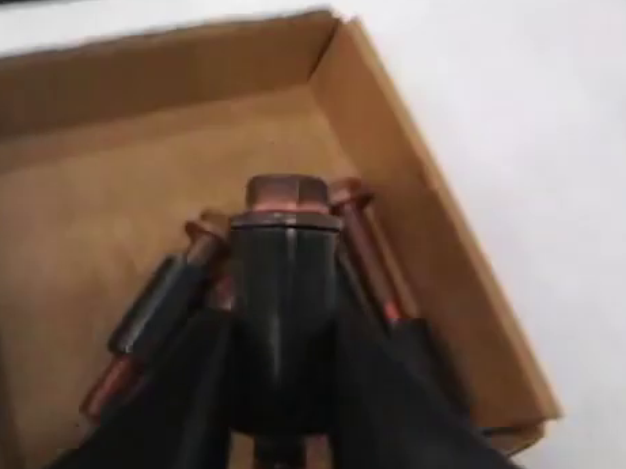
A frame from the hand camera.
depth of point (129, 388)
Measure in cm. Number only.
20.1

depth of the open cardboard box at pixel (110, 87)
Measure in cm. Number only.
22.8

depth of point (337, 55)
Measure in cm. Number only.
24.8

depth of point (568, 165)
Measure in cm. Number only.
28.6

depth of point (319, 358)
Measure in cm. Number only.
11.0

depth of point (0, 41)
Measure in cm. Number only.
24.7

I'm checking: point (37, 260) further than 50cm from the camera? Answer yes or no.
No

